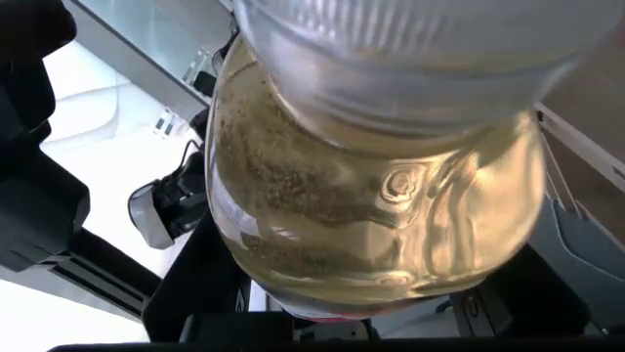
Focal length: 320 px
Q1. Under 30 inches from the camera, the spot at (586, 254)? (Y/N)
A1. N

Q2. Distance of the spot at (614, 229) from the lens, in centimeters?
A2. 88 centimeters

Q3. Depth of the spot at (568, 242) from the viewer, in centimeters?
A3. 105 centimeters

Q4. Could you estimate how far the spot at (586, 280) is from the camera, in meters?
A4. 0.96 meters

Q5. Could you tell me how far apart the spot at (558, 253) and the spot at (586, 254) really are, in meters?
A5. 0.07 meters

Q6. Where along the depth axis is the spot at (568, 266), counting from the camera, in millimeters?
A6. 1011 millimeters

